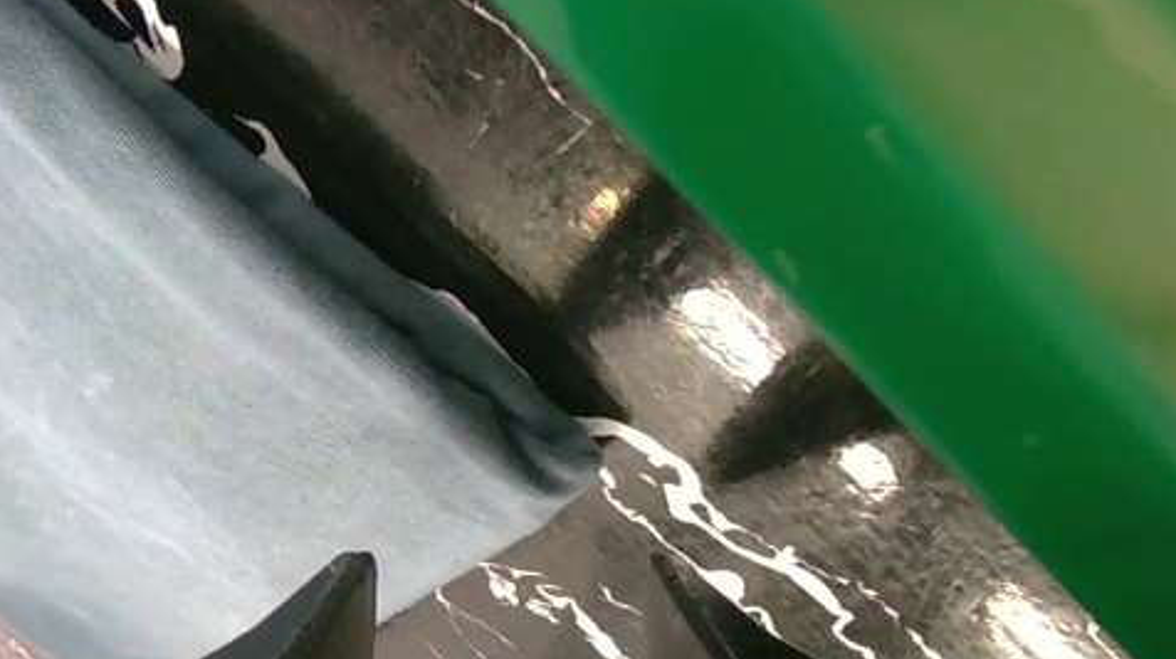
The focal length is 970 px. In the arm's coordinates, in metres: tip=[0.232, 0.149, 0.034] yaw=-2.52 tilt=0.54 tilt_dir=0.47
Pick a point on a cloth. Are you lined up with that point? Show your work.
Cloth: pixel (122, 383)
Where the gripper would land: (550, 522)
Offset right in the image ≈ -0.085 m
Offset up in the image ≈ 0.002 m
Image right, in the arm's axes = (cos(yaw), sin(yaw)) = (cos(-2.52), sin(-2.52)) = (-0.813, -0.582)
Image up, in the arm's axes = (-sin(yaw), cos(yaw)) = (0.582, -0.813)
Move = offset right · image right + offset up · image up = -0.085 · (-0.813, -0.582) + 0.002 · (0.582, -0.813) = (0.070, 0.048) m
Goal = tip + move = (0.232, 0.149) + (0.070, 0.048) = (0.302, 0.197) m
Distance to move = √(0.070² + 0.048²) = 0.085 m
Lined up (within 0.02 m)? 0.085 ≥ 0.02, so no
